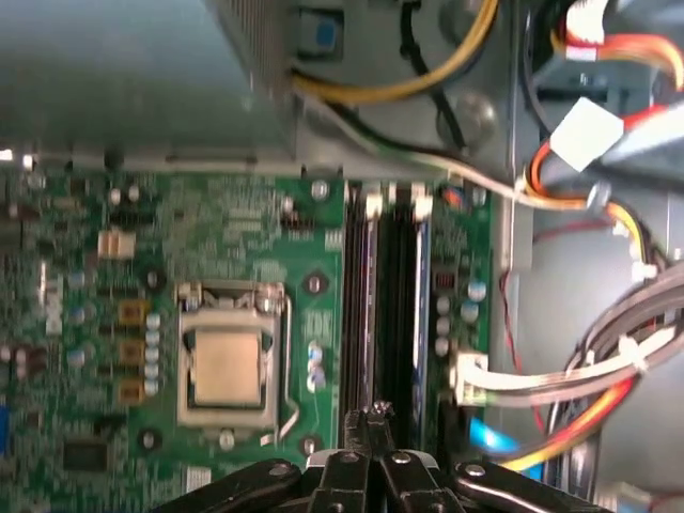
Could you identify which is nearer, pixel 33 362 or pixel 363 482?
pixel 363 482

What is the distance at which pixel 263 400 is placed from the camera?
192mm

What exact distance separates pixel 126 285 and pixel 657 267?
0.220m

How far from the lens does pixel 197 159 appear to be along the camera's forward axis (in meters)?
0.200

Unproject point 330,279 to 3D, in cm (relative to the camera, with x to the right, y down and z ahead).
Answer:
(-0.5, 0.8, 19.6)

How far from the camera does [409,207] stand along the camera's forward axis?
0.180 meters

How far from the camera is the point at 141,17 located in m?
0.082

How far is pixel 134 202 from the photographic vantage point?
195 millimetres

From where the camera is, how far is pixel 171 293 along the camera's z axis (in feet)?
0.638

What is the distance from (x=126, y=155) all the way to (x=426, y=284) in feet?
0.501

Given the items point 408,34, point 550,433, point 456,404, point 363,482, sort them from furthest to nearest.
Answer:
1. point 408,34
2. point 456,404
3. point 550,433
4. point 363,482

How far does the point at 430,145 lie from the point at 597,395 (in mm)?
127

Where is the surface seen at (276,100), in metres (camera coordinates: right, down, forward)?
(-0.022, -0.055, 0.145)

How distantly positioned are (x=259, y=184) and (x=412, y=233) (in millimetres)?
73

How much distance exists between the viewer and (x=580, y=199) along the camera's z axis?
17.0 cm

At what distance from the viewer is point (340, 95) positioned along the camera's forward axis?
173mm

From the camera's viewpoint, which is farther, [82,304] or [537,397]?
[82,304]

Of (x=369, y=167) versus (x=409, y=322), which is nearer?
(x=409, y=322)

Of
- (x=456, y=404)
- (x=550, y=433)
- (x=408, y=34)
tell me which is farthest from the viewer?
(x=408, y=34)

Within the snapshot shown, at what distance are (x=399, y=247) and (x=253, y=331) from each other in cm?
7.5

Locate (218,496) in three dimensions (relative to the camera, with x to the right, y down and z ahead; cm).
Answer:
(-2.6, 5.0, 8.9)

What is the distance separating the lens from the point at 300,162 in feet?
0.672

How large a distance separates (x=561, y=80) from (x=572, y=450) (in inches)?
6.13
